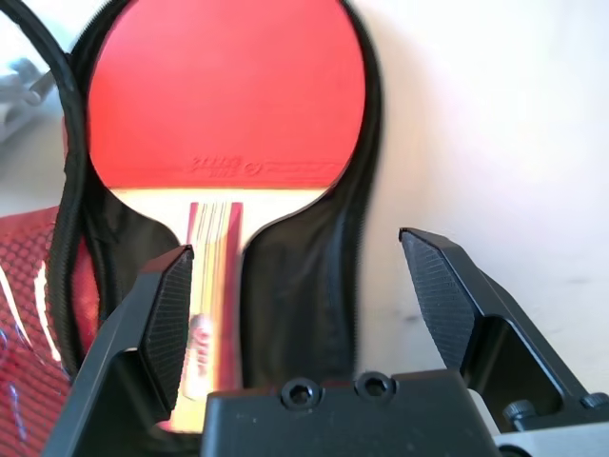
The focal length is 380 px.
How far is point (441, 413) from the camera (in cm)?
5.8
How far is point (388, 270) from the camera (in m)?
0.191
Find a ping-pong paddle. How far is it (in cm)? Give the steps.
Position in the image: (223, 100)
Opposite edges: (89, 125), (361, 125)
Span in pixels = 361 - 89 = 272 px
Physical span: about 14.1 cm
Distance from the camera = focal length * physical span / span in pixels = 380 * 14.1 / 272 = 19.7 cm
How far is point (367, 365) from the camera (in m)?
0.183
